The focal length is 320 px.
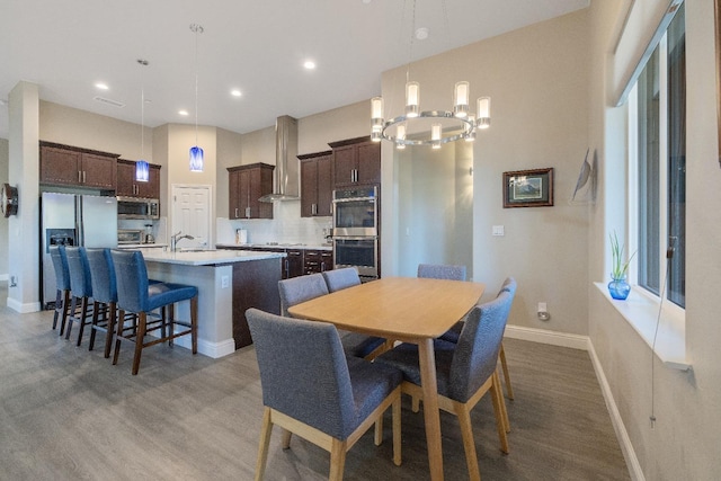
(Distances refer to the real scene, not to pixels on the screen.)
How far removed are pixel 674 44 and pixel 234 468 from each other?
9.75 feet

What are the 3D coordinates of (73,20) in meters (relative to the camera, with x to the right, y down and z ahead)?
(-2.93, -2.25, 3.25)

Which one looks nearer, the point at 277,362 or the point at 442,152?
the point at 277,362

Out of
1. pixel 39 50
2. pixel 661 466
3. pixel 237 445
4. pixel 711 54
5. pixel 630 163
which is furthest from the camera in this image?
pixel 39 50

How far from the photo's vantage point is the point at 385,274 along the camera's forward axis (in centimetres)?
429

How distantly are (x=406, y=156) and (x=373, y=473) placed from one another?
4.05m

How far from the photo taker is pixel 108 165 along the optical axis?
5504 mm

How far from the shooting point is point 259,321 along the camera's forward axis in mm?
1186

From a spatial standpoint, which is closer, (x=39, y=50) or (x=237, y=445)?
(x=237, y=445)

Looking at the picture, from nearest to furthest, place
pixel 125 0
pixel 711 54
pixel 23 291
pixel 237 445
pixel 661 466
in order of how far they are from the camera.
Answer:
1. pixel 711 54
2. pixel 661 466
3. pixel 237 445
4. pixel 125 0
5. pixel 23 291

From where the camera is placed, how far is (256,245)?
6.10 meters

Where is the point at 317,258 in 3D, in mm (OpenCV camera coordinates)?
(-701, 291, 5133)

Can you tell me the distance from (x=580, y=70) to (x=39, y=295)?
7.31 meters

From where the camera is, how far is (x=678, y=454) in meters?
1.04

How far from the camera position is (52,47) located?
3695 millimetres

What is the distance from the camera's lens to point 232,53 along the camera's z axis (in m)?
3.87

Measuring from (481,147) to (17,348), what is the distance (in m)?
5.19

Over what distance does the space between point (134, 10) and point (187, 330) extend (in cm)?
317

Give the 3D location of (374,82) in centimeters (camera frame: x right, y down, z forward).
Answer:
(21, -230, 463)

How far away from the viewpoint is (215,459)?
63.9 inches

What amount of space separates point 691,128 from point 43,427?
3437mm

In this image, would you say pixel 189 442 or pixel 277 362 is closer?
pixel 277 362

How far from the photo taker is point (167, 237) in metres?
6.17
